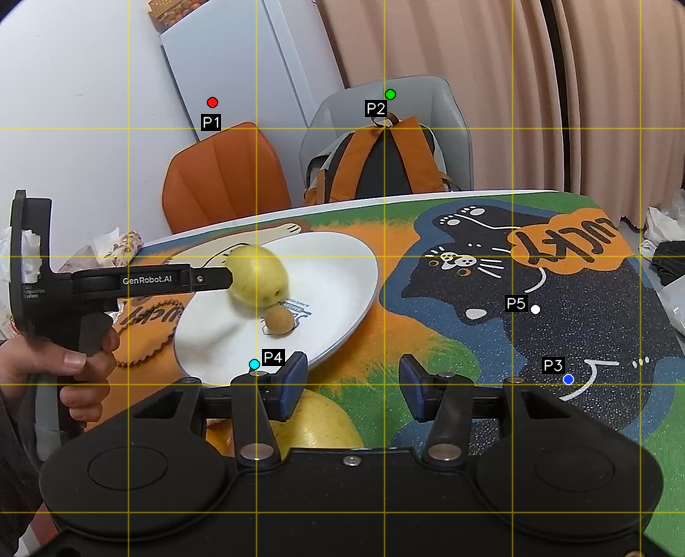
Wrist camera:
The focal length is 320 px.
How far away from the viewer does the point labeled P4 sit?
About 0.261 m
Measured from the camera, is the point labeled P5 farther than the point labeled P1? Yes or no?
No
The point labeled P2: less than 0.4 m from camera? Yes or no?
No
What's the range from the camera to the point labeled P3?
About 0.177 m
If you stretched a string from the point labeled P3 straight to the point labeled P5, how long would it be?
About 0.073 m
